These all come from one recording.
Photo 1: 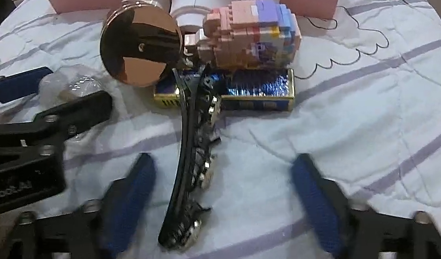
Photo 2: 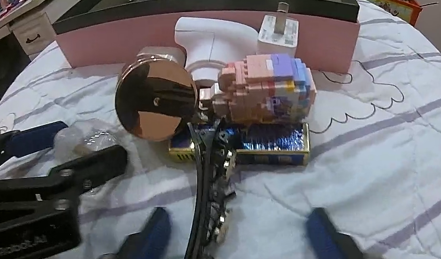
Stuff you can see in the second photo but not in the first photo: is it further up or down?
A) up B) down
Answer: A
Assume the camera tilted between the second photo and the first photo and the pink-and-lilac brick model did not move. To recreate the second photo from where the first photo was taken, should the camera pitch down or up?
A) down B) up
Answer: B
